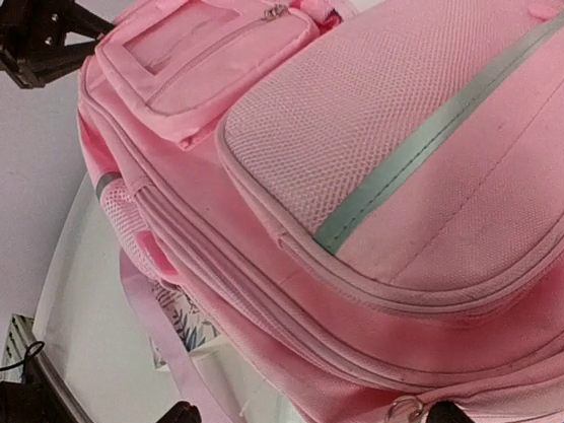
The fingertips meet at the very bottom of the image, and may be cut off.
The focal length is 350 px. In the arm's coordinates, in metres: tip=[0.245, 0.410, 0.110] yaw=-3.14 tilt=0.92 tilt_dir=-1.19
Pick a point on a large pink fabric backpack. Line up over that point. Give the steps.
Large pink fabric backpack: pixel (400, 205)
Where the gripper would land: (335, 416)
Gap right in the picture ≈ 0.025 m
Gap up in the picture ≈ 0.066 m
Picture right, in the arm's axes = (cos(yaw), sin(yaw)) = (cos(-3.14), sin(-3.14)) = (-1.000, -0.002)
Picture up, in the arm's axes = (-sin(yaw), cos(yaw)) = (0.002, -1.000)
Move = gap right × picture right + gap up × picture up = 0.025 × (-1.000, -0.002) + 0.066 × (0.002, -1.000) = (-0.025, -0.066) m
Target = tip + move = (0.245, 0.410) + (-0.025, -0.066) = (0.220, 0.344) m
Length of the move = √((-0.025)² + (-0.066)²) = 0.071 m
Lined up to begin with (within 0.02 m)? 0.071 ≥ 0.02, so no
